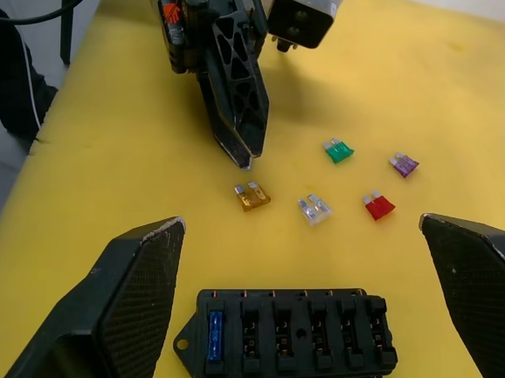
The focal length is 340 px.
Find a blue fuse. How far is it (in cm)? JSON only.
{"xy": [216, 316], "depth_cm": 15.2}
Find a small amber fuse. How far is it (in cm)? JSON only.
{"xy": [252, 197], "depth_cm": 21.3}
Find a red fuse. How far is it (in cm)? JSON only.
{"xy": [379, 207], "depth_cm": 23.1}
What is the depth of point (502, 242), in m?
0.073
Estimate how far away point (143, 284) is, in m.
0.072
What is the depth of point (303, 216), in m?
0.224
